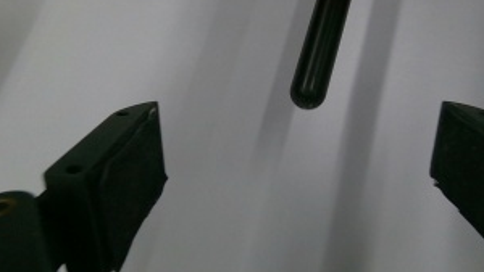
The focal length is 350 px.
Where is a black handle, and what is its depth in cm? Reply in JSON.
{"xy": [325, 31], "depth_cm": 11.4}
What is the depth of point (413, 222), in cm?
14.1
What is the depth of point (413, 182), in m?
0.14
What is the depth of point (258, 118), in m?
0.16
